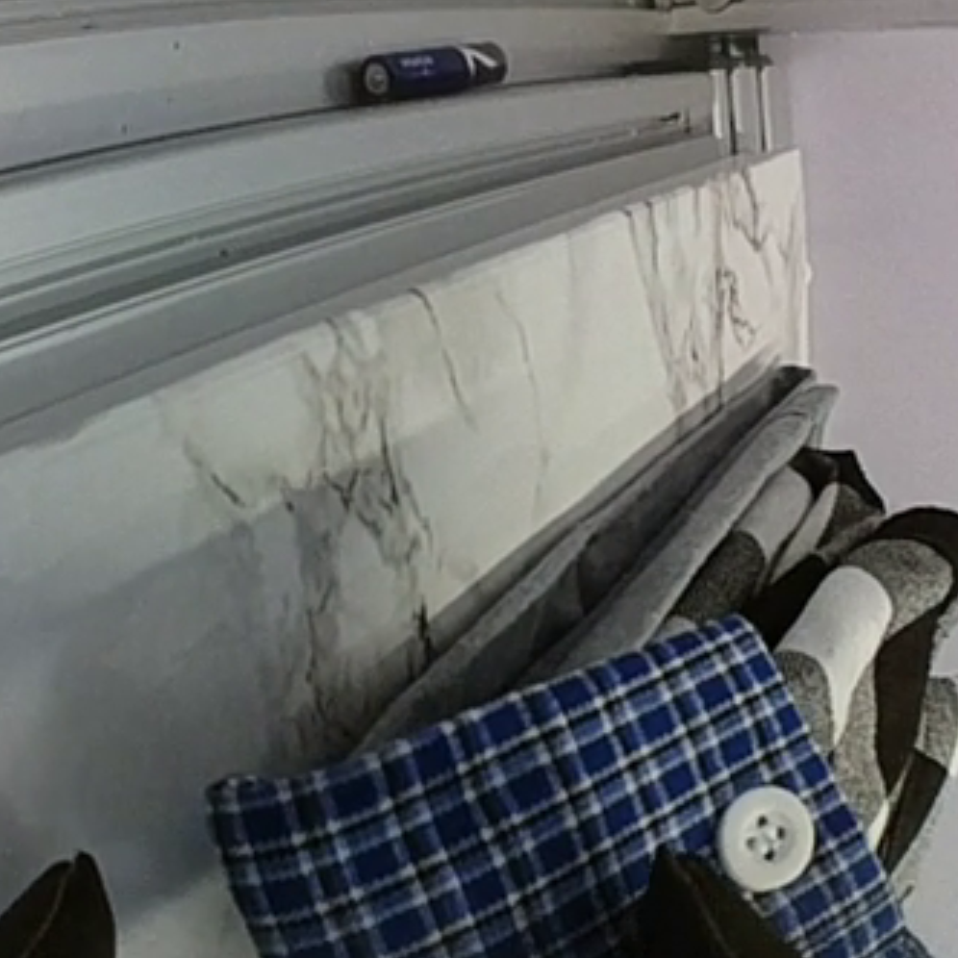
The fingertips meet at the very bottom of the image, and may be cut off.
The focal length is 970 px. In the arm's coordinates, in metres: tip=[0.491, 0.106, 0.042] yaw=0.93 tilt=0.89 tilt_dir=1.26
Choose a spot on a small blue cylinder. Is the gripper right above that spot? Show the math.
Small blue cylinder: at (431, 67)
Where the gripper would land: (376, 912)
Error right in the picture ≈ 0.104 m
Error up in the picture ≈ 0.105 m
Picture right, in the arm's axes = (cos(yaw), sin(yaw)) = (cos(0.93), sin(0.93)) = (0.598, 0.802)
Picture up, in the arm's axes = (-sin(yaw), cos(yaw)) = (-0.802, 0.598)
Move = error right × picture right + error up × picture up = 0.104 × (0.598, 0.802) + 0.105 × (-0.802, 0.598) = (-0.022, 0.146) m
New position = tip + move = (0.491, 0.106) + (-0.022, 0.146) = (0.469, 0.252) m
Length of the move = √((-0.022)² + 0.146²) = 0.148 m
Lined up (within 0.02 m)? 0.148 ≥ 0.02, so no
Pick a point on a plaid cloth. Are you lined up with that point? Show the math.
Plaid cloth: at (869, 592)
Where the gripper would land: (376, 912)
Error right in the picture ≈ 0.129 m
Error up in the picture ≈ -0.001 m
Picture right, in the arm's axes = (cos(yaw), sin(yaw)) = (cos(0.93), sin(0.93)) = (0.598, 0.802)
Picture up, in the arm's axes = (-sin(yaw), cos(yaw)) = (-0.802, 0.598)
Move = error right × picture right + error up × picture up = 0.129 × (0.598, 0.802) + (-0.001) × (-0.802, 0.598) = (0.078, 0.103) m
New position = tip + move = (0.491, 0.106) + (0.078, 0.103) = (0.569, 0.209) m
Length of the move = √(0.078² + 0.103²) = 0.129 m
Lined up (within 0.02 m)? 0.129 ≥ 0.02, so no
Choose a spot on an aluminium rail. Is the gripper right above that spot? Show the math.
Aluminium rail: at (4, 186)
Where the gripper would land: (376, 912)
Error right in the picture ≈ -0.005 m
Error up in the picture ≈ 0.077 m
Picture right, in the arm's axes = (cos(yaw), sin(yaw)) = (cos(0.93), sin(0.93)) = (0.598, 0.802)
Picture up, in the arm's axes = (-sin(yaw), cos(yaw)) = (-0.802, 0.598)
Move = error right × picture right + error up × picture up = -0.005 × (0.598, 0.802) + 0.077 × (-0.802, 0.598) = (-0.065, 0.042) m
New position = tip + move = (0.491, 0.106) + (-0.065, 0.042) = (0.426, 0.148) m
Length of the move = √((-0.065)² + 0.042²) = 0.077 m
Lined up (within 0.02 m)? 0.077 ≥ 0.02, so no
